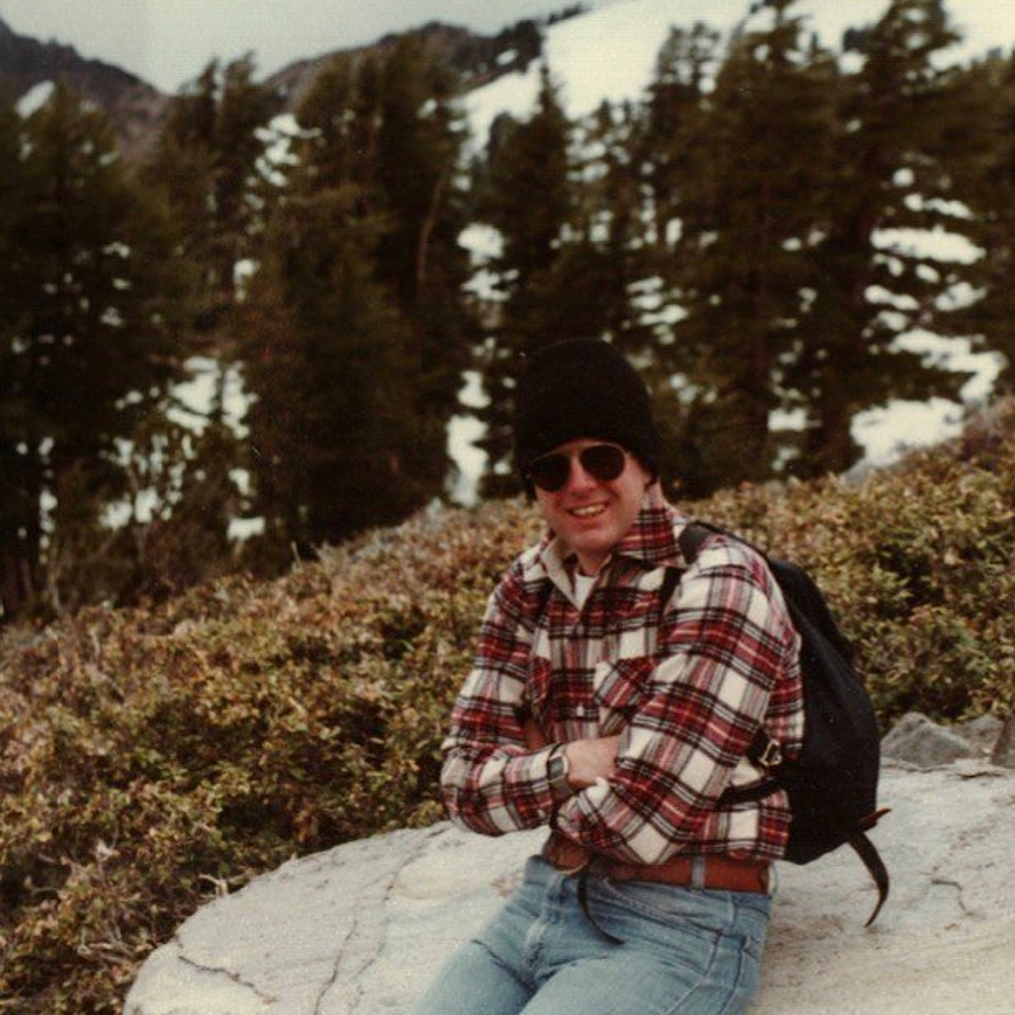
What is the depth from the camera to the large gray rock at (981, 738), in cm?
473.0
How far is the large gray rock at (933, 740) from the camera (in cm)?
443.4
